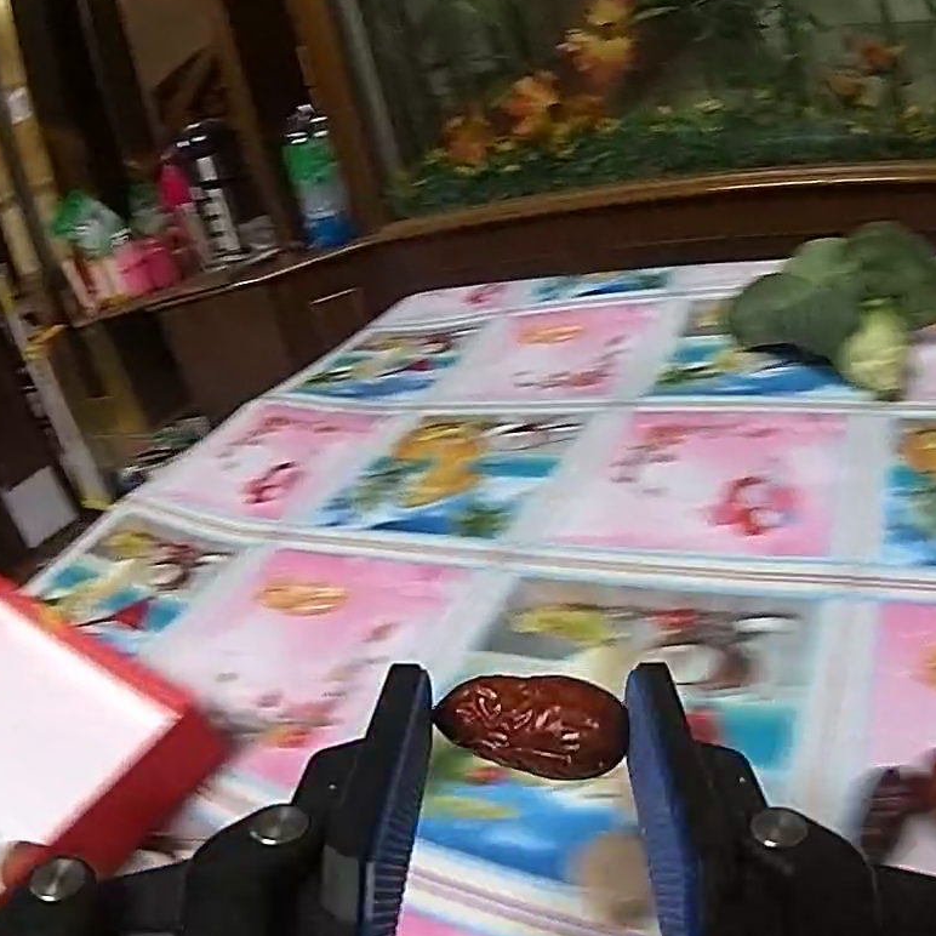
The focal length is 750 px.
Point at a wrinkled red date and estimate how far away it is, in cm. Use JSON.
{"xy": [532, 726], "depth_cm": 10.9}
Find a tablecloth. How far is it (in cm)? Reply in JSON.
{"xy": [775, 454], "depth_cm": 34.1}
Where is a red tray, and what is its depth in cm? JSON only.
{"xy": [140, 681], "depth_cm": 26.1}
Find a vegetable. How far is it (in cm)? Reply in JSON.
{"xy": [848, 296], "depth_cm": 36.0}
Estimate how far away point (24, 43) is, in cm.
145.6
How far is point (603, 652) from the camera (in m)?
0.257
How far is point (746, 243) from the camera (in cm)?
114.6
